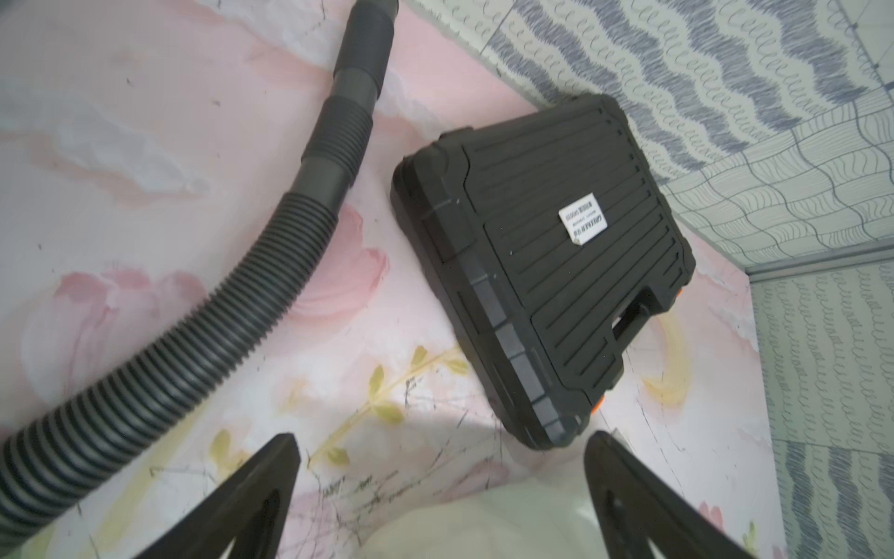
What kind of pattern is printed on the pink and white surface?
Flowers and leaves

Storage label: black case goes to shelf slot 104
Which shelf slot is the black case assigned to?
Slot 104

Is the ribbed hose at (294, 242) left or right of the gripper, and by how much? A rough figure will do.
I'd say 11 cm left.

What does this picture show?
A black plastic carrying case and a dark ribbed hose lie on a pale pink floral surface, with dark gripper fingers at the bottom edge.

